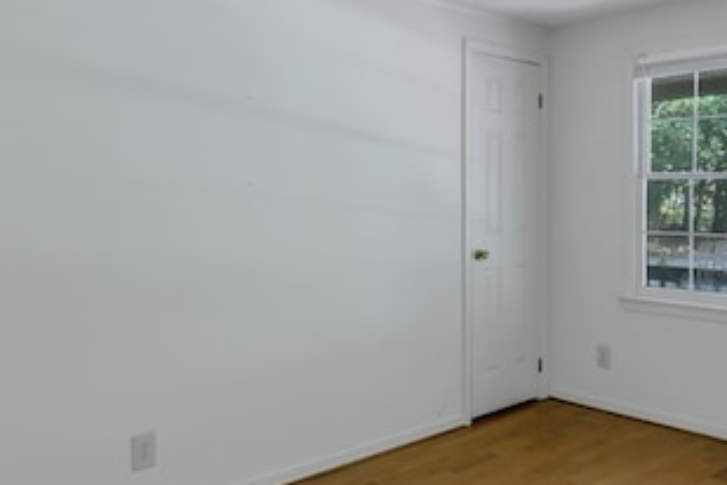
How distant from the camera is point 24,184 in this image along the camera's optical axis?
105 inches

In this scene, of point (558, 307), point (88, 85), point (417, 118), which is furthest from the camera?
point (558, 307)

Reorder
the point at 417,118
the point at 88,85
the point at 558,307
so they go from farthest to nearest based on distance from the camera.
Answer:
the point at 558,307, the point at 417,118, the point at 88,85

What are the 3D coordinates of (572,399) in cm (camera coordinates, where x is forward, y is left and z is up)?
(448, -138, -102)

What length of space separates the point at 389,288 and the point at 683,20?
2266 millimetres

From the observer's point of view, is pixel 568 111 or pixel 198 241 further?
pixel 568 111

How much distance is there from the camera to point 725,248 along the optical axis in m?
3.74

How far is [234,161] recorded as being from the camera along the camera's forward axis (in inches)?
124

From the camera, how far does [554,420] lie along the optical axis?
4159 mm

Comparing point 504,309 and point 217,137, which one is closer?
point 217,137

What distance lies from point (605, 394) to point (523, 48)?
2258 millimetres

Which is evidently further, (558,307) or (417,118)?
(558,307)

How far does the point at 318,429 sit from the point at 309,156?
1.34m

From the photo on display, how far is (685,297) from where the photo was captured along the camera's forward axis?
3894 mm

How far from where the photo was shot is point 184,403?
3073mm

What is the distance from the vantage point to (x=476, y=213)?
4.13 meters

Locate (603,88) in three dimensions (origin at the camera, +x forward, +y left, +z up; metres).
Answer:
(4.20, -1.52, 0.97)

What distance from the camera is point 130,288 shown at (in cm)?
290

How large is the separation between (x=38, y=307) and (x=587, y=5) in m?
3.21

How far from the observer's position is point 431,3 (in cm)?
383

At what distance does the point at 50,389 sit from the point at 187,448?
63 centimetres

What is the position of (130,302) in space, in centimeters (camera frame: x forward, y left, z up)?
(291, 91, -23)

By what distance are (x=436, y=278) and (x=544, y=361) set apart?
1.19 m
